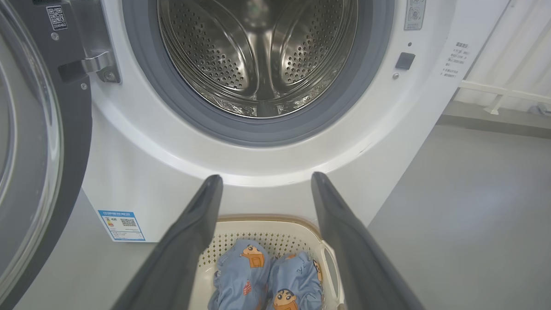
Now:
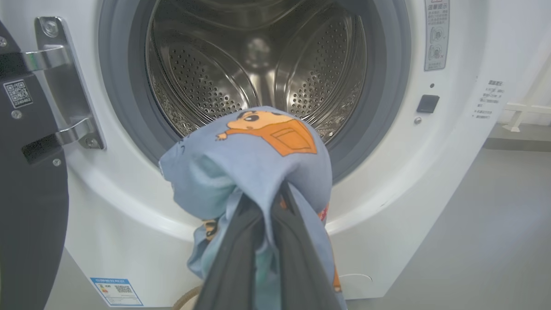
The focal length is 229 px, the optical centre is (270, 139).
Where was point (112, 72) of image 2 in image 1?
[134, 10]
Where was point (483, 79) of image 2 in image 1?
[451, 41]
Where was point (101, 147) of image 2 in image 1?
[118, 81]
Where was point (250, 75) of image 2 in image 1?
[248, 34]
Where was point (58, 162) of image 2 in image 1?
[84, 86]
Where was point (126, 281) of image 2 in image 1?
[131, 214]
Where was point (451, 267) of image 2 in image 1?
[416, 221]
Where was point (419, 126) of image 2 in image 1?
[396, 81]
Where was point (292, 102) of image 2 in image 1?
[287, 65]
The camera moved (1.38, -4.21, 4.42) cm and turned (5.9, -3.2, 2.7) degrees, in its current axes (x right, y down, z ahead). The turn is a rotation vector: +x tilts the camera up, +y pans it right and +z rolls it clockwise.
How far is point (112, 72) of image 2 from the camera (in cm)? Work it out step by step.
Match in image 1: (134, 10)
Lens distortion: small
Corrected for the turn = (134, 10) rotated by (-5.9, 3.2, -2.7) degrees = (152, 48)
Disparity in x = 152 − 112 = 40 px
Pixels from centre = 152 − 270 = -118 px
Depth = (focal length × move right − pixels from centre × move ahead) / disparity = (229 × 1.38 − (-118) × 4.42) / 40 = (316.02 − (-521.56)) / 40 = 837.58 / 40 = 20.9 cm
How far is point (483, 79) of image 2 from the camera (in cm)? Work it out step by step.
Match in image 1: (451, 41)
Lens distortion: too large to triangulate
Depth by eye ≈ 22.5 cm
